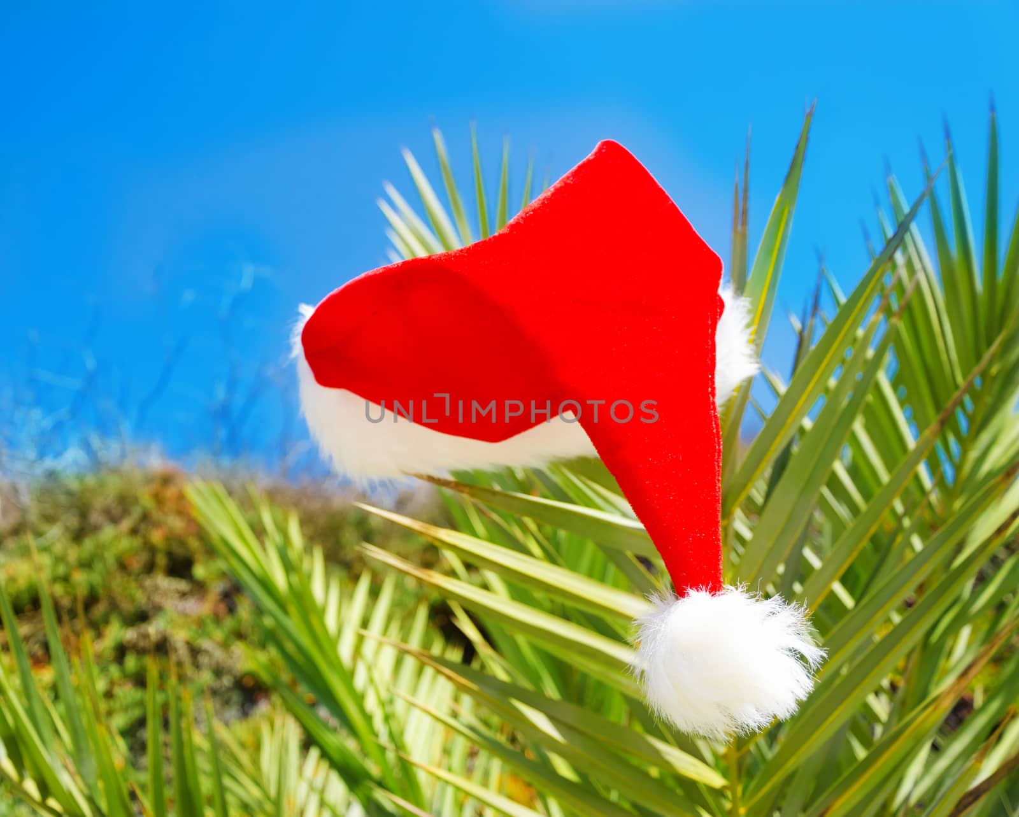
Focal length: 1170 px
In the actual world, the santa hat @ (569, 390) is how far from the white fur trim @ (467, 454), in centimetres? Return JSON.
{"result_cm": 10.4}
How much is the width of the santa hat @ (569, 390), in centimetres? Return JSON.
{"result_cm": 32.8}
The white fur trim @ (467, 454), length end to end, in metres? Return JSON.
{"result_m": 0.288}
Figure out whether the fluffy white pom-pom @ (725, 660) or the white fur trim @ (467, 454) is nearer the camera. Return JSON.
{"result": "fluffy white pom-pom"}
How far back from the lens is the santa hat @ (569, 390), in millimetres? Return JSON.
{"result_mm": 677}
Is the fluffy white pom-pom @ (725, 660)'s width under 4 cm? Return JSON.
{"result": false}
